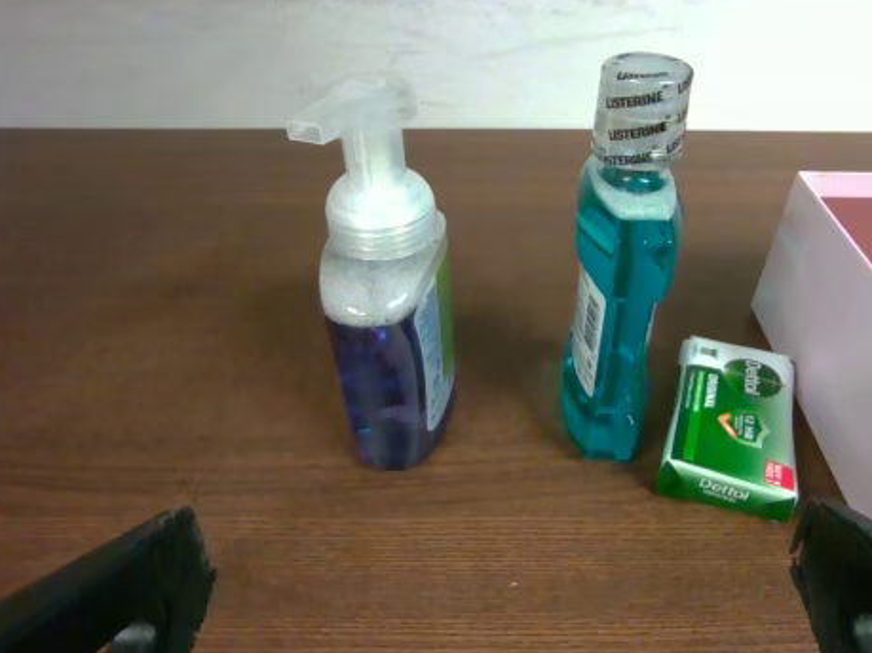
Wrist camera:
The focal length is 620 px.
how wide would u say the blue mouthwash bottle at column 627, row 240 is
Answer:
1.5 inches.
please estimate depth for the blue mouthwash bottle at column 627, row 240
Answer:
8.9 inches.
